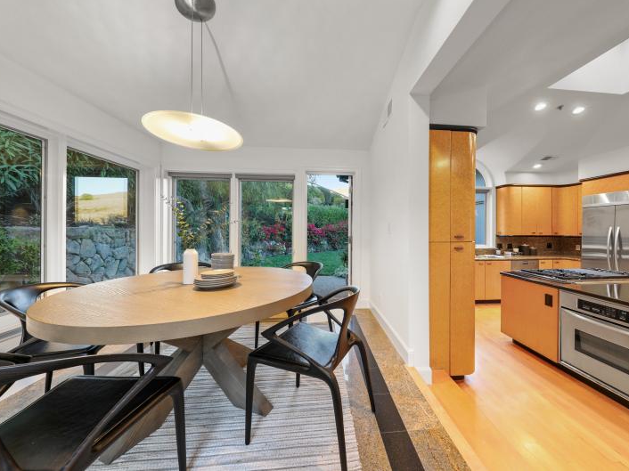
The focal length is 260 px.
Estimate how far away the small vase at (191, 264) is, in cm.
160.7
